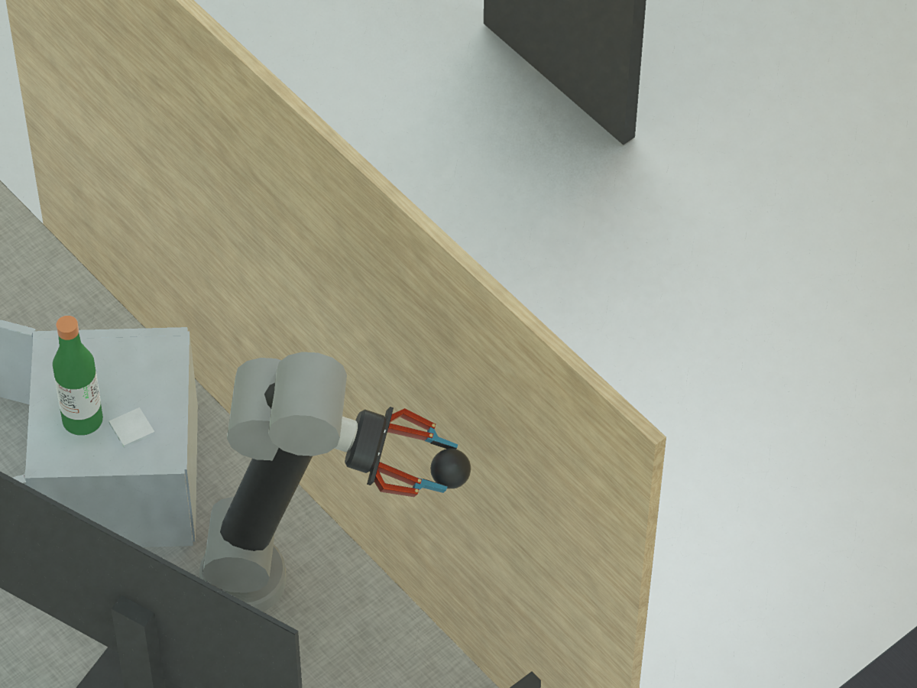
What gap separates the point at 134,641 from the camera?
4149mm

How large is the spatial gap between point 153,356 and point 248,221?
0.339m

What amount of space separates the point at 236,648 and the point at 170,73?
3.355ft

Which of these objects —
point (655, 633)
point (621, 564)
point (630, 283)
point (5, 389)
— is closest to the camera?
point (621, 564)

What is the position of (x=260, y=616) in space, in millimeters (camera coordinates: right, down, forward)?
(-260, 357, 3939)

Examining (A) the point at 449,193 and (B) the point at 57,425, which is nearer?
(B) the point at 57,425

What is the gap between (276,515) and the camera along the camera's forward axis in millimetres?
4263

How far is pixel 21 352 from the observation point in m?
4.542

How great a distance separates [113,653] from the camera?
4.381 m

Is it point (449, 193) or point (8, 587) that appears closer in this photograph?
point (8, 587)

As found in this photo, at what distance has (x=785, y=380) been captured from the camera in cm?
543.6

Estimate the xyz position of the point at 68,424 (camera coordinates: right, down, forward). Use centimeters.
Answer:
(-56.7, 11.7, 437.5)

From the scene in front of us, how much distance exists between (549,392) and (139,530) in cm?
70.4

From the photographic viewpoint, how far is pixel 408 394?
15.006 ft

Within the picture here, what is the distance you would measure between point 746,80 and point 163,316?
1316 millimetres

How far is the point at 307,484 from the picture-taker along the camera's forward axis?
514.7cm

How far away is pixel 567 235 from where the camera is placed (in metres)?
5.632

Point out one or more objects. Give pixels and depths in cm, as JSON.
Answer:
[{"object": "ball", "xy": [450, 468], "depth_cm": 416.2}]
